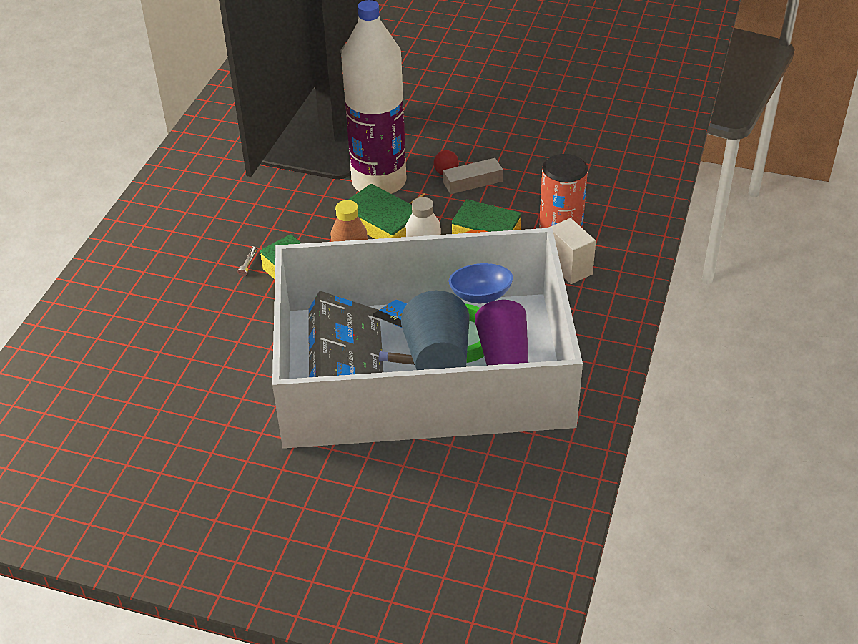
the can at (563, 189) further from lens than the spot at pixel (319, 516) Yes.
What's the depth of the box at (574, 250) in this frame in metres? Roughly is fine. 1.7 m.
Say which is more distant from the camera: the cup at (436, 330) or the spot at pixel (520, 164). The spot at pixel (520, 164).
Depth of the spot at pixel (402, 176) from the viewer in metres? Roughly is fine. 1.9 m.
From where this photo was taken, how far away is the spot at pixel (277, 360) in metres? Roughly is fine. 1.5 m.
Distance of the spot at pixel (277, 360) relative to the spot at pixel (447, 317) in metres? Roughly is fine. 0.2 m.
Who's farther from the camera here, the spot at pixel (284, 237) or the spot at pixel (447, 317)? The spot at pixel (284, 237).
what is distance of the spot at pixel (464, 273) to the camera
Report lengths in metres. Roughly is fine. 1.7 m.
